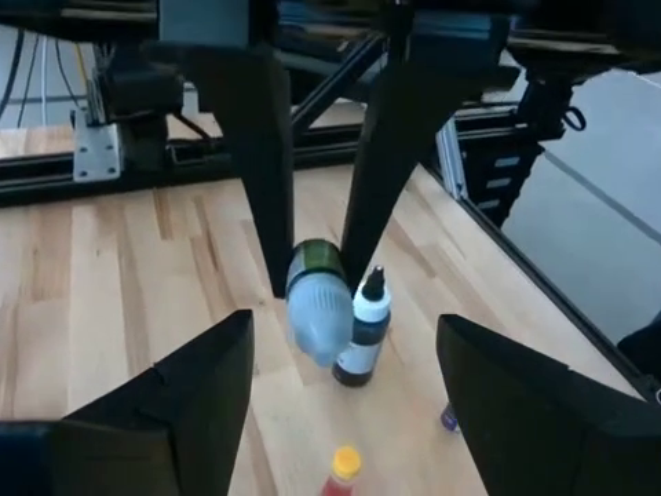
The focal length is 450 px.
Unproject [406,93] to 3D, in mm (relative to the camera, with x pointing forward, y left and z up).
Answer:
(106, -18, 37)

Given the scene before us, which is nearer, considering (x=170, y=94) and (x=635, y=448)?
(x=635, y=448)

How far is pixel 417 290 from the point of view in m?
0.452

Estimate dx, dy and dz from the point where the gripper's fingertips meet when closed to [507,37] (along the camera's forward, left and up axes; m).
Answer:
(0.000, -0.038, 0.071)

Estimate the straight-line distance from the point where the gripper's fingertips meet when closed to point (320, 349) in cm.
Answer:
0.9

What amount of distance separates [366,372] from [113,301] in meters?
0.234

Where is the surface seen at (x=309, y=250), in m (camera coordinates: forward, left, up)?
(0.133, 0.007, -0.001)

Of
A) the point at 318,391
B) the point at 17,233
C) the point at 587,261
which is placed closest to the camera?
the point at 318,391

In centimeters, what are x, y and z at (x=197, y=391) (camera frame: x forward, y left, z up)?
(6.7, 2.0, -2.2)

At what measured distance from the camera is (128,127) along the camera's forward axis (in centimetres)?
48.0

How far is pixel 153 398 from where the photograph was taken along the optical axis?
0.207ft

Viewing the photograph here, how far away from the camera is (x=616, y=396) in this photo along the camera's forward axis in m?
0.068

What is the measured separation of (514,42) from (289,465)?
29.1 centimetres

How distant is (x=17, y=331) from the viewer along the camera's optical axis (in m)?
0.357

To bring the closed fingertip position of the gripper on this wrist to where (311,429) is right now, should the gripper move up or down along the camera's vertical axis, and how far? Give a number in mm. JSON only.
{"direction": "down", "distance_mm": 115}

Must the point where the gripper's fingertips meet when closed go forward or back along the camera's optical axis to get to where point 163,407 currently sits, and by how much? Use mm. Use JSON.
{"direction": "back", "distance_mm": 49}

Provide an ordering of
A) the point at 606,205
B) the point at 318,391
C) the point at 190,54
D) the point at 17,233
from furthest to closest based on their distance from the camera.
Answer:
the point at 606,205 → the point at 17,233 → the point at 318,391 → the point at 190,54

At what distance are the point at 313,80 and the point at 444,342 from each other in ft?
2.173

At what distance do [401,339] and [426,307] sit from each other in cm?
5.0

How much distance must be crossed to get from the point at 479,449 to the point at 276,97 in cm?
9.0

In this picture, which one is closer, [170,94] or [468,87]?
[468,87]

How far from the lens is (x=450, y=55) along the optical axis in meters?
0.102

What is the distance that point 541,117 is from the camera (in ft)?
2.318

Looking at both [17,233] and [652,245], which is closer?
[17,233]

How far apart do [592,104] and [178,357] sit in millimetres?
3444

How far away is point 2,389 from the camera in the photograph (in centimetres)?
31.9

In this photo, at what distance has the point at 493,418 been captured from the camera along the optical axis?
0.082m
